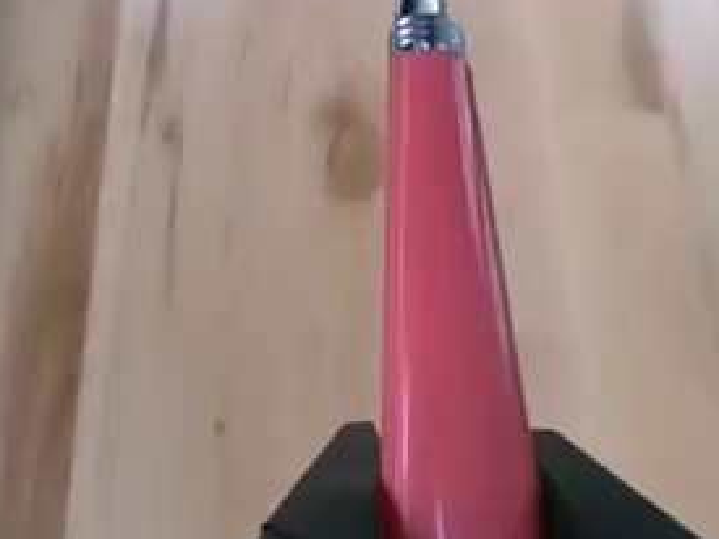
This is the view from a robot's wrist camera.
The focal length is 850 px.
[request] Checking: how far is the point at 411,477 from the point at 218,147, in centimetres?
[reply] 15.3 cm.
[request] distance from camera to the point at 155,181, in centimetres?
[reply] 21.7 cm.
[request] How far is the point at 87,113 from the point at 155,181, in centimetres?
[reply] 2.5 cm.
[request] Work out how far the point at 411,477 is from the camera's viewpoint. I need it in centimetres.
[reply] 9.1 cm.
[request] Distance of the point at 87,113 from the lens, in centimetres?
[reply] 22.0 cm.
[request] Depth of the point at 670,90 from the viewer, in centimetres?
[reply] 29.3 cm.
